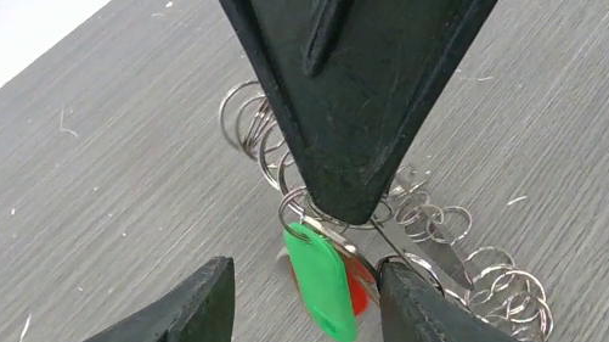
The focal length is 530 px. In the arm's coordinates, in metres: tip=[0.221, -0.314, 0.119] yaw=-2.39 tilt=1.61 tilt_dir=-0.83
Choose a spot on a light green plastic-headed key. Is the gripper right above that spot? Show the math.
Light green plastic-headed key: pixel (321, 276)
Where the gripper would land: (307, 270)
Error right in the image ≈ 0.007 m
Error up in the image ≈ -0.010 m
Image right, in the arm's axes = (cos(yaw), sin(yaw)) = (cos(-2.39), sin(-2.39)) = (-0.731, -0.683)
Image up, in the arm's axes = (-sin(yaw), cos(yaw)) = (0.683, -0.731)
Move = error right × image right + error up × image up = 0.007 × (-0.731, -0.683) + (-0.010) × (0.683, -0.731) = (-0.012, 0.003) m
New position = tip + move = (0.221, -0.314) + (-0.012, 0.003) = (0.209, -0.311) m
Distance to move = √((-0.012)² + 0.003²) = 0.012 m
Lined up (within 0.02 m)? 0.012 < 0.02, so yes
